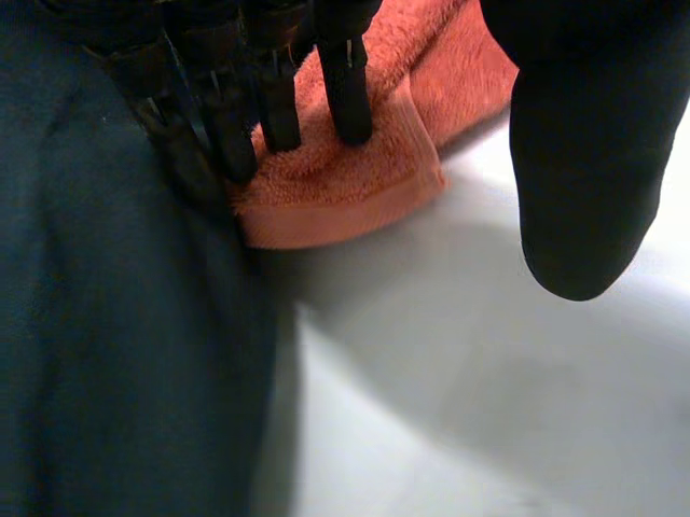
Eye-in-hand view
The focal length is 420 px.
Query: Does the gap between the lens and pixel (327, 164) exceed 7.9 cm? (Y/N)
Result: Y
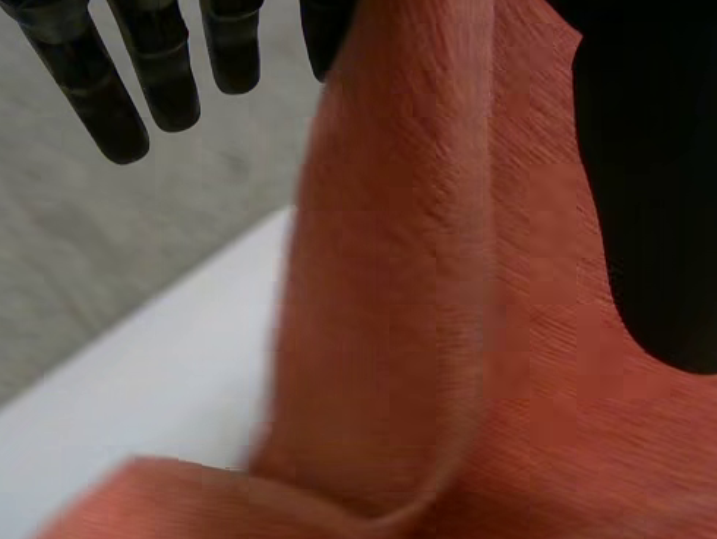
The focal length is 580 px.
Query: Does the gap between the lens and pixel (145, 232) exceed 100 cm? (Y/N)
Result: N
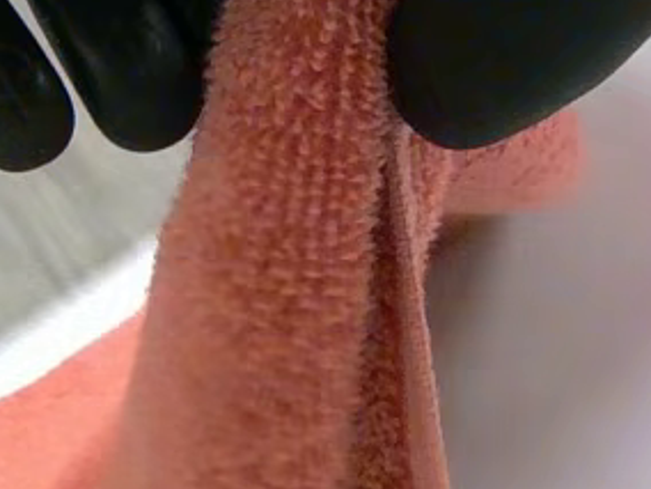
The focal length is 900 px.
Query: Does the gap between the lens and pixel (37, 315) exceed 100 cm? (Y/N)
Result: N
